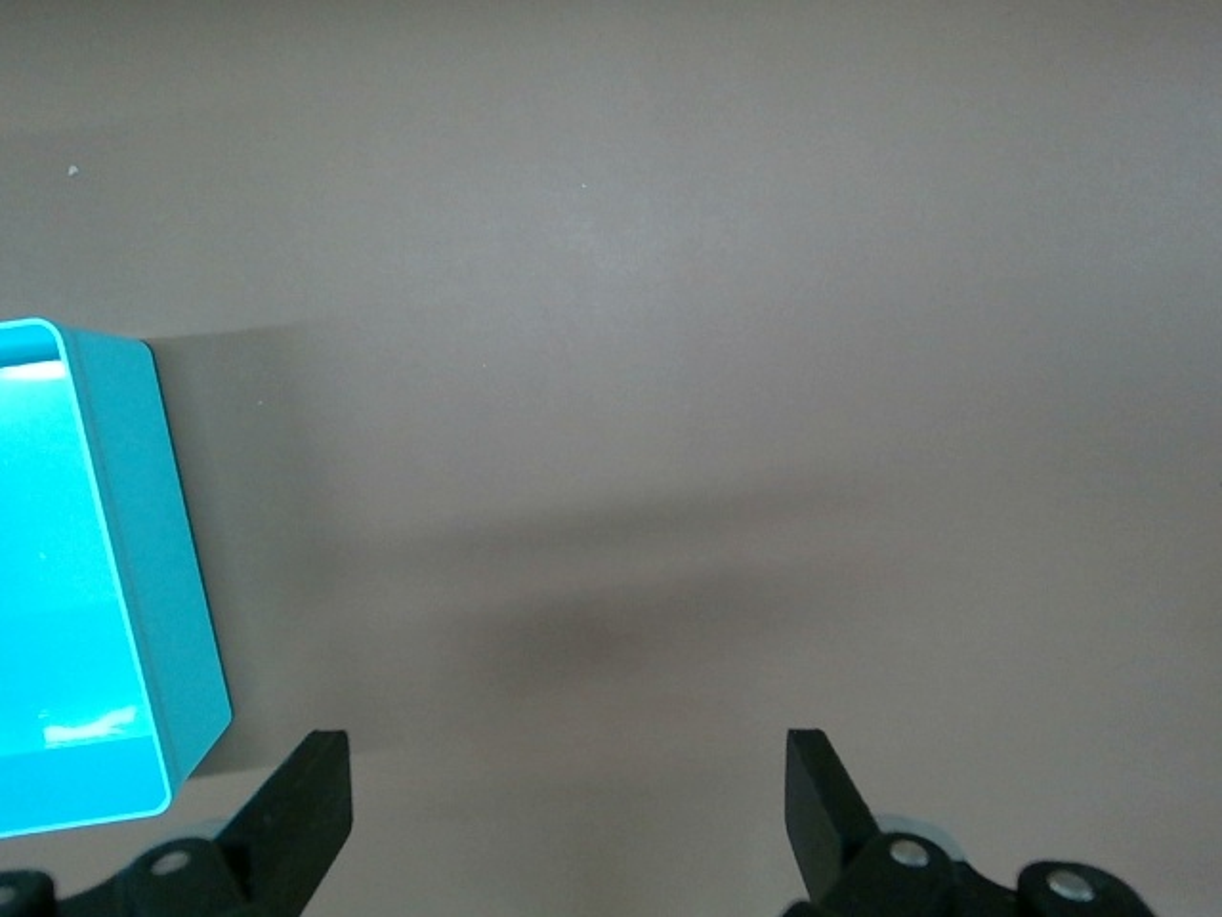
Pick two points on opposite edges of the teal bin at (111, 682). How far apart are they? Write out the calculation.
Actual size ≈ 32.3 cm
Opposite edges: (115, 339), (115, 820)
Size in the image = 820 − 339 = 481 px
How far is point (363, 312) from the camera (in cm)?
53.2
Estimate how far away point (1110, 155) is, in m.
0.522
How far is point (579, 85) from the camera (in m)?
0.511
